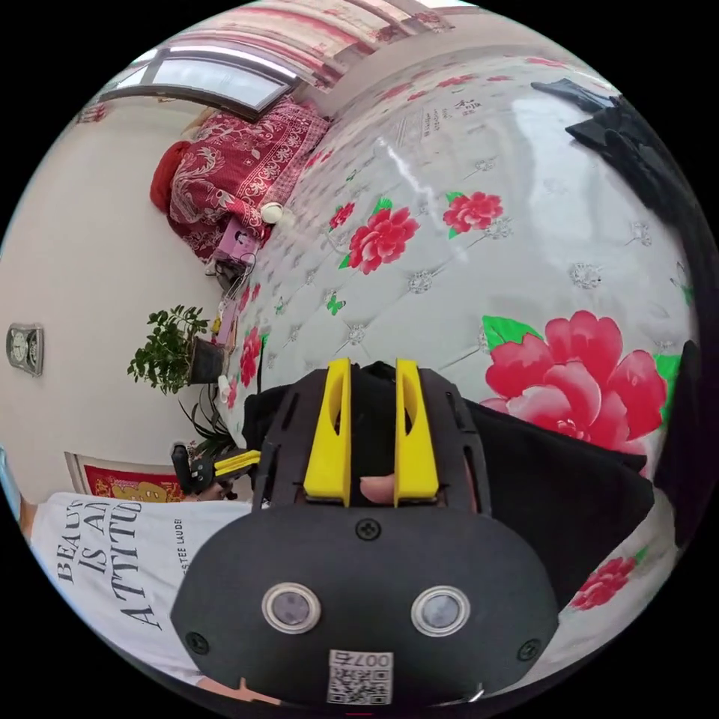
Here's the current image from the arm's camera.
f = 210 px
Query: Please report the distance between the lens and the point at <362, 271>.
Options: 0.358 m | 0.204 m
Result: 0.358 m
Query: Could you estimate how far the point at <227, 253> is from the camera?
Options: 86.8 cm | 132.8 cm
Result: 86.8 cm
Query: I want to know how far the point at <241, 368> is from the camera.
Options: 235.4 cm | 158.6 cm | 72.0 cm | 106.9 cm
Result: 72.0 cm
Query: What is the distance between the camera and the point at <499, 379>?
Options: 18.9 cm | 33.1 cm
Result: 18.9 cm
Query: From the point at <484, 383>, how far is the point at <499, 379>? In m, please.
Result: 0.016 m
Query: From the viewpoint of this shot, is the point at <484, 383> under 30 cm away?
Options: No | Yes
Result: Yes
